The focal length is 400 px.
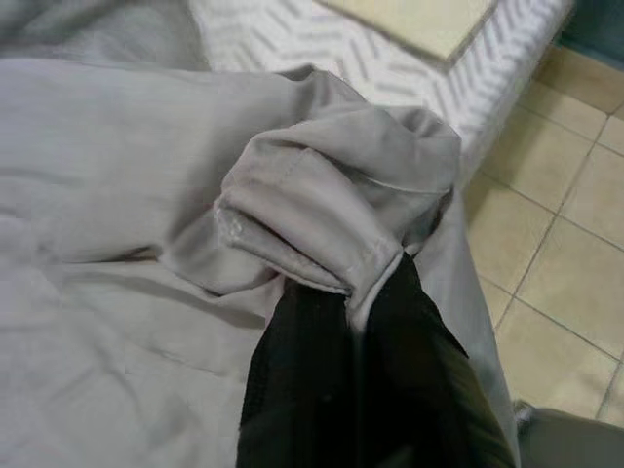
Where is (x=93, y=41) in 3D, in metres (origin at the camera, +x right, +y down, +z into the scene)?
(-0.138, -0.120, 0.245)

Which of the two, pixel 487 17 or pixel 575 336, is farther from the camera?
pixel 575 336

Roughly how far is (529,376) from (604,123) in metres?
0.51

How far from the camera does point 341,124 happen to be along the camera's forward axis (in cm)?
9.5

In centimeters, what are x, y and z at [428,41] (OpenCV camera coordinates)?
(7.4, -12.4, 25.5)

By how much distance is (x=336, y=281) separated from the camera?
0.07 m

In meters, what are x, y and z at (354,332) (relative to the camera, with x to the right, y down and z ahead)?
(0.007, 0.017, 0.066)

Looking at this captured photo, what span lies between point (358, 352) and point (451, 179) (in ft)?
0.26

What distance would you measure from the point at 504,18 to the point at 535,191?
53.4cm

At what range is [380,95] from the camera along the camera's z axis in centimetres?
24.9

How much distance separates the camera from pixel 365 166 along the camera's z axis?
9.8cm

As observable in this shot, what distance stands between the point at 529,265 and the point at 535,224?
0.251 ft

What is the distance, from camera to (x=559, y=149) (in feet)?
2.43

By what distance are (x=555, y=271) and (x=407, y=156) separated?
26.95 inches

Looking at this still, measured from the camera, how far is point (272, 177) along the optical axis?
3.31 inches

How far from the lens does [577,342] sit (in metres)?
0.64

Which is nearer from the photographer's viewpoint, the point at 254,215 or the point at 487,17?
the point at 254,215

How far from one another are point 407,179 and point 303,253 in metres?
0.05

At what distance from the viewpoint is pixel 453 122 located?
250 millimetres

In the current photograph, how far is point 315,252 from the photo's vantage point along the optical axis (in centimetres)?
7.2

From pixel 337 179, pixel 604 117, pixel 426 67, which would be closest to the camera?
pixel 337 179

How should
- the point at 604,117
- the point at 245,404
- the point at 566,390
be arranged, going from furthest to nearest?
1. the point at 604,117
2. the point at 566,390
3. the point at 245,404

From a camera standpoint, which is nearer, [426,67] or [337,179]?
[337,179]
